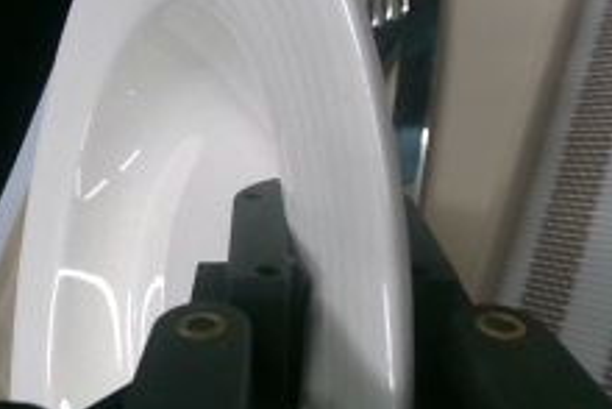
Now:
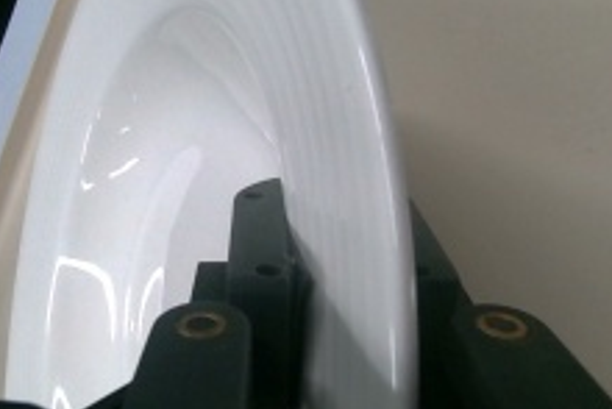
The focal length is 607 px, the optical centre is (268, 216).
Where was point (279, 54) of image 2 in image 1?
moved
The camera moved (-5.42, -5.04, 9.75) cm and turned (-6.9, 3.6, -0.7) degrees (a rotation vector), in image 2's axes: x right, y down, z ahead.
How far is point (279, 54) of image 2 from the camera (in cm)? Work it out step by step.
In image 1: it moved, so can't triangulate
Depth by eye: about 9.0 cm
